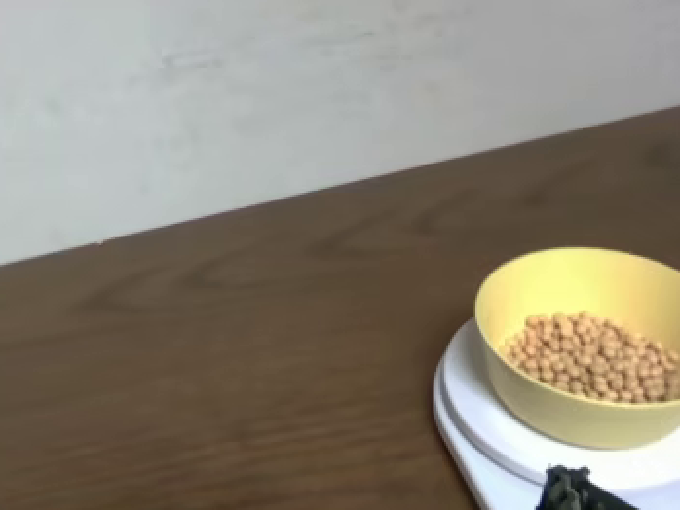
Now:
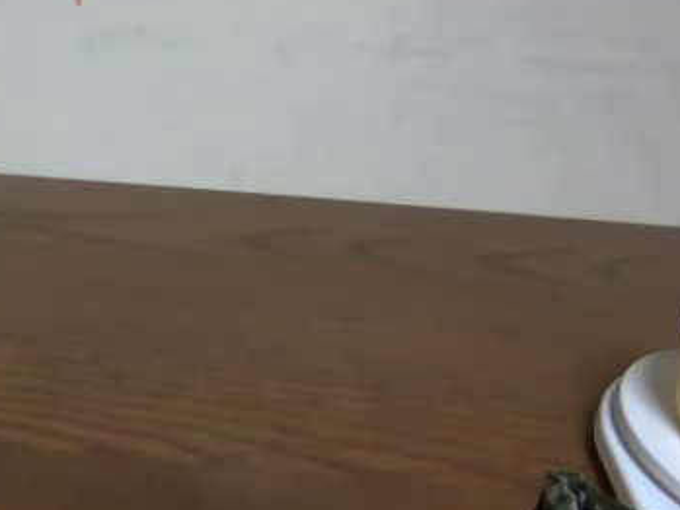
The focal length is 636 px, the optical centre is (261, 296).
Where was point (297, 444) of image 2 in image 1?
out of view
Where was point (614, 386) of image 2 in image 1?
[443, 358]
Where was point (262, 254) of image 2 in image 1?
[102, 317]
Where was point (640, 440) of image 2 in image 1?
[463, 418]
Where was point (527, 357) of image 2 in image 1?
[368, 349]
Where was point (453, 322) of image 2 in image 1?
[296, 333]
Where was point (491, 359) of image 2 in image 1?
[337, 362]
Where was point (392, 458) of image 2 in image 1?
[265, 507]
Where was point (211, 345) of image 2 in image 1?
[72, 444]
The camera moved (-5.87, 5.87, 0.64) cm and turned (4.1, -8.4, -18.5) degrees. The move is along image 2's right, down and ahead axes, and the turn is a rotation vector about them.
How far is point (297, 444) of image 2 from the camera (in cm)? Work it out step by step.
In image 1: out of view, so can't triangulate
Depth by eye: about 33.7 cm
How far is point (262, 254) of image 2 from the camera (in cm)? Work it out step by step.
In image 1: (102, 317)
Lens distortion: small
Without the rotation = (102, 317) rotated by (-4.1, 8.4, 18.5) degrees = (191, 325)
Disparity in x = 191 - 262 = -71 px
Pixels from centre = 191 - 261 = -70 px
Depth = (focal length * move right - pixels from centre * move ahead) / disparity = (636 * (-5.87) - (-70) * 0.64) / (-71) = (-3733.32 - (-44.8)) / (-71) = -3688.52 / (-71) = 52.0 cm
